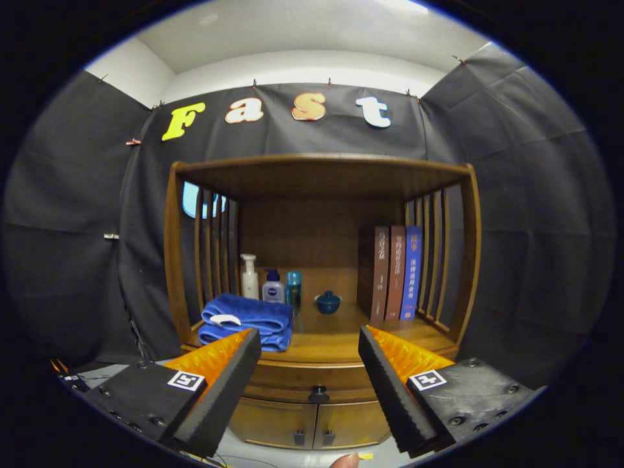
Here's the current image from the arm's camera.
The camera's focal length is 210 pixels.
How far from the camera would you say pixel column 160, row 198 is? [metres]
0.945
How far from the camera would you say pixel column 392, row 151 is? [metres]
1.048
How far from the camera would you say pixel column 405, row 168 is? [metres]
0.324
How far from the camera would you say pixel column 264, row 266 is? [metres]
0.646
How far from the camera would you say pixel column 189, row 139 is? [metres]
0.996
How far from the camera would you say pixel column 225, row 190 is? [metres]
0.488
